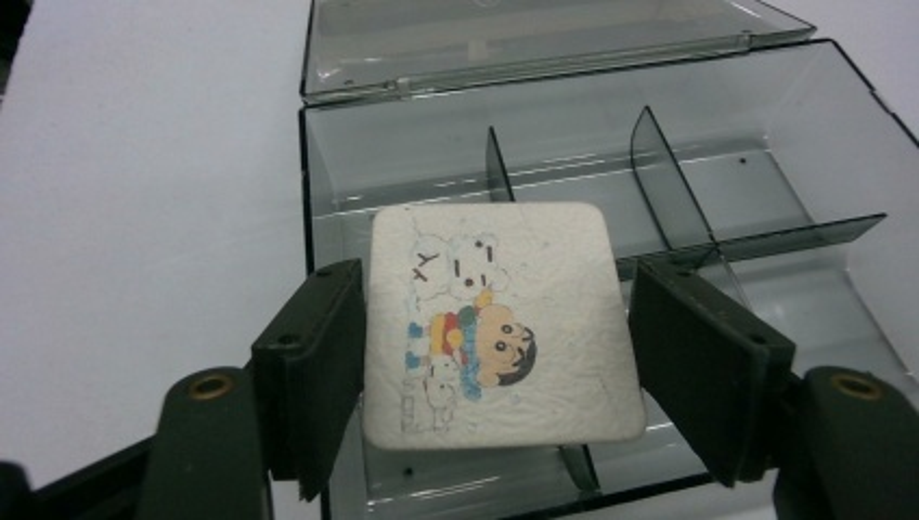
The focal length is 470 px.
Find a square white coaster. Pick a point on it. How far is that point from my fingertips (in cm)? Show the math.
Where the fingertips would meet: at (499, 291), depth: about 11.4 cm
Square white coaster: at (499, 367), depth: about 9.0 cm
Ahead = object depth - fingertip depth = 9.0 - 11.4 = -2.4 cm
Right of the fingertips: about -0.2 cm
Down from the fingertips: about 1.3 cm
Total distance = sqrt(ahead^2 + right^2 + down^2) = sqrt((-2.4)^2 + (-0.2)^2 + 1.3^2) = 2.7 cm
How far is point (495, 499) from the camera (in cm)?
13.6
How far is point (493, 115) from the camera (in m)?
0.164
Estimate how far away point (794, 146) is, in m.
0.181
